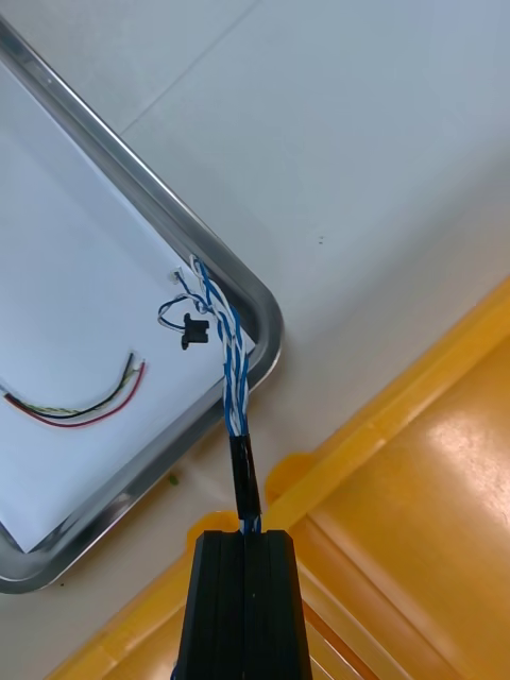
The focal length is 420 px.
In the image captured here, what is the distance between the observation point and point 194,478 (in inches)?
11.38

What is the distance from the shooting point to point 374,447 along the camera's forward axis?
21.8 centimetres

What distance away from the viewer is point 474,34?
26.9 centimetres

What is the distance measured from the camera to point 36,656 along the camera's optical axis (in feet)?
0.977

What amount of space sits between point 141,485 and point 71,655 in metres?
0.157

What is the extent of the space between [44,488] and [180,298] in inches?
6.33

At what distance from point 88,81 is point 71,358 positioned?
18.3cm

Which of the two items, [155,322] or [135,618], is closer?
[135,618]

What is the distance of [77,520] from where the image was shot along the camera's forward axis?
0.278 metres

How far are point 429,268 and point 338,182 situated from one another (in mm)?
84

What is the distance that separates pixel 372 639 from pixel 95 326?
0.823ft

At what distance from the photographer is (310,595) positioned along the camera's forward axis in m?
0.226

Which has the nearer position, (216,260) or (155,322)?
(216,260)

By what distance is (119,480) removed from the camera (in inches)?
10.72

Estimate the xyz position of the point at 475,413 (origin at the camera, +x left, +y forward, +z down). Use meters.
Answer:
(-0.157, 0.284, 0.051)

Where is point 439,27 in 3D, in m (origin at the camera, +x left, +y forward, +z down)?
(-0.126, 0.269, -0.203)

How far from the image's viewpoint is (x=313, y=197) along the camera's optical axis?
277 millimetres

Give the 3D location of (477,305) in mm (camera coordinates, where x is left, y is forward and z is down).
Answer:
(-156, 280, -23)

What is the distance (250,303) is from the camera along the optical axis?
252mm

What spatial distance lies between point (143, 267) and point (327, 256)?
0.400ft

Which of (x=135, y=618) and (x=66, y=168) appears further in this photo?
(x=66, y=168)
